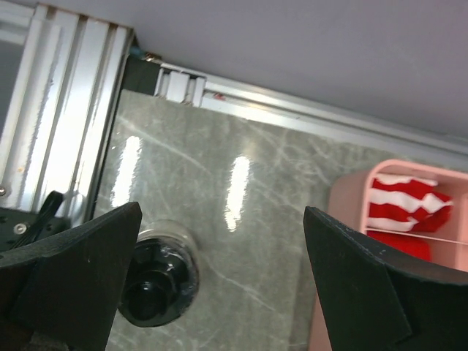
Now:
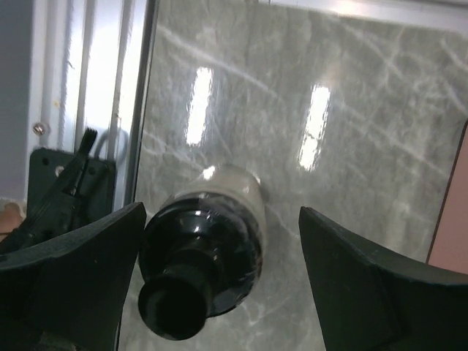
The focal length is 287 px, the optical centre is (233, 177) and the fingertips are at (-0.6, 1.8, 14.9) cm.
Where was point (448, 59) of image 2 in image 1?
[314, 150]
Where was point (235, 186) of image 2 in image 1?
[179, 233]
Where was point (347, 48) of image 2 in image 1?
[253, 140]
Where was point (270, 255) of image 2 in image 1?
[202, 294]
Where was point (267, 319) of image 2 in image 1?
out of view
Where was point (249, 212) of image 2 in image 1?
[191, 250]
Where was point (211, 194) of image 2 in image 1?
[164, 237]
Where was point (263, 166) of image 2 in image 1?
[196, 221]
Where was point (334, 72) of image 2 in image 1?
[245, 155]
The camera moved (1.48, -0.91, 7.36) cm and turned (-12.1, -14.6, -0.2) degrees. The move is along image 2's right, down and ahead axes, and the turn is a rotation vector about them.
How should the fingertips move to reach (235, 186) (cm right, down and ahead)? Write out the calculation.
Match in image 1: (179, 233)
Lens distortion: small
Without the rotation = (179, 233) rotated by (12.1, 14.6, 0.2) degrees = (253, 171)
Shift in x = 253 - 235 = 18 px
Pixels from centre = 253 - 233 = 20 px
Depth = (focal length * move right - pixels from centre * move ahead) / shift = (287 * 1.48 - 20 * 7.36) / 18 = (424.76 - 147.2) / 18 = 277.56 / 18 = 15.4 cm
Right of the camera = (x - centre x) * depth / focal length = (235 - 233) * 15.4 / 287 = 0.1 cm
Down from the camera = (y - centre y) * depth / focal length = (186 - 177) * 15.4 / 287 = 0.5 cm
From the fingertips = (right, down, depth) - fingertips = (0.1, 0.5, 15.4) - (-0.6, 1.8, 14.9) = (0.7, -1.3, 0.5) cm
Is that point where the fingertips would close? maybe
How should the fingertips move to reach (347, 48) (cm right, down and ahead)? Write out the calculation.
Match in image 1: (253, 140)
Lens distortion: small
Without the rotation = (253, 140) rotated by (12.1, 14.6, 0.2) degrees = (333, 72)
Shift in y = 72 - 48 = 24 px
Pixels from centre = 72 - 177 = -105 px
Depth = (focal length * move down - pixels from centre * move ahead) / shift = (287 * (-0.91) - (-105) * 7.36) / 24 = (-261.17 - (-772.8)) / 24 = 511.63 / 24 = 21.3 cm
Right of the camera ~ 8.6 cm
Down from the camera ~ -9.7 cm
From the fingertips = (right, down, depth) - fingertips = (8.6, -9.7, 21.3) - (-0.6, 1.8, 14.9) = (9.2, -11.5, 6.4) cm
Is that point where the fingertips would close? no
